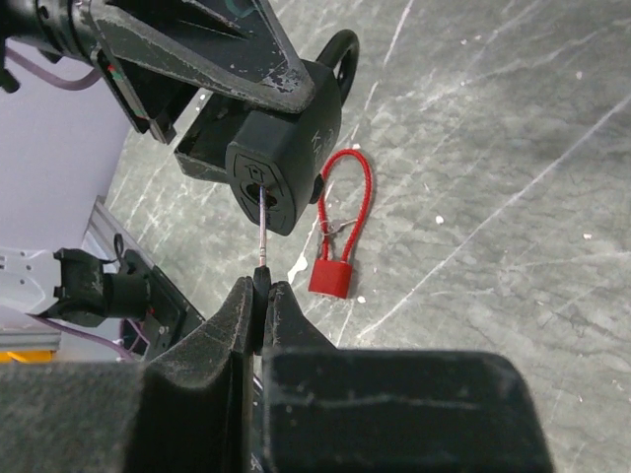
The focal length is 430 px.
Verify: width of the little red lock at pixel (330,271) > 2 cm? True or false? True
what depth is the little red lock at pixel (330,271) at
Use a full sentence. The little red lock at pixel (330,271) lies at roughly 377 mm from the camera.
